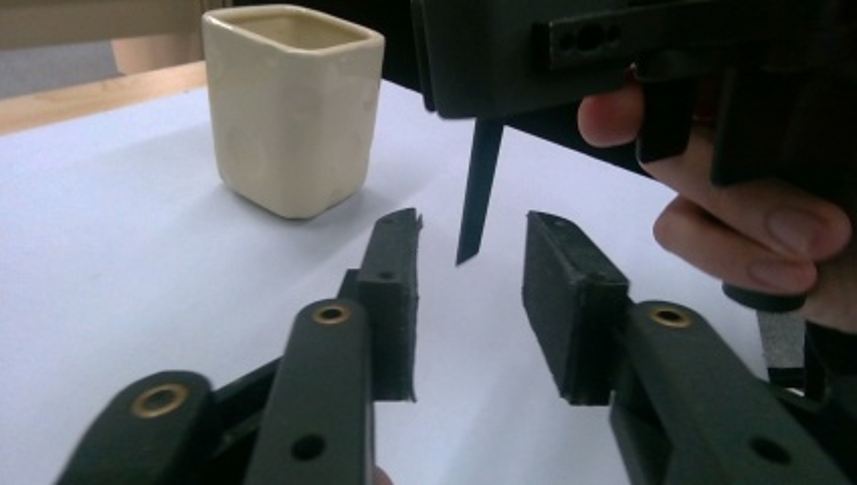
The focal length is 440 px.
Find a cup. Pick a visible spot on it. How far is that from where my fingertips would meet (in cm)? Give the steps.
Where the fingertips would meet: at (467, 250), depth ≈ 11.2 cm
Cup: at (294, 59), depth ≈ 21.6 cm
Ahead = object depth − fingertip depth = 21.6 − 11.2 = 10.4 cm
Right of the fingertips ≈ -7.7 cm
Down from the fingertips ≈ -9.3 cm
Distance = √(ahead² + right² + down²) = √(10.4² + (-7.7)² + (-9.3)²) = 15.9 cm
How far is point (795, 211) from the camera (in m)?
0.12
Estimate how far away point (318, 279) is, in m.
0.25
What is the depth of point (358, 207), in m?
0.31
